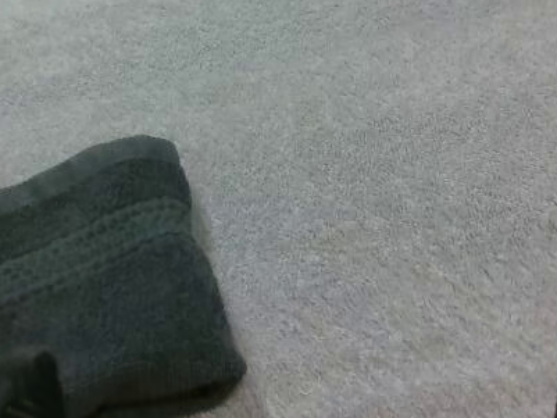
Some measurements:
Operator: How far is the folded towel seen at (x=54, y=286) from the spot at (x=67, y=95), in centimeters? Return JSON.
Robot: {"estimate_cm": 14.7}
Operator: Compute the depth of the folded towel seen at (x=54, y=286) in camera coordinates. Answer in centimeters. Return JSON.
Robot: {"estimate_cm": 36.1}
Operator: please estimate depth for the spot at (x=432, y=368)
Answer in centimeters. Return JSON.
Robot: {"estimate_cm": 34.0}
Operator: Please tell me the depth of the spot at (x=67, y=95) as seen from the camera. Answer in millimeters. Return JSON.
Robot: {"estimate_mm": 470}
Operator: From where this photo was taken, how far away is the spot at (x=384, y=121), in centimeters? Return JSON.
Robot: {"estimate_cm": 43.2}
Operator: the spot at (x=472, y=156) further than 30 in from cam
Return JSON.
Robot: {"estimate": false}
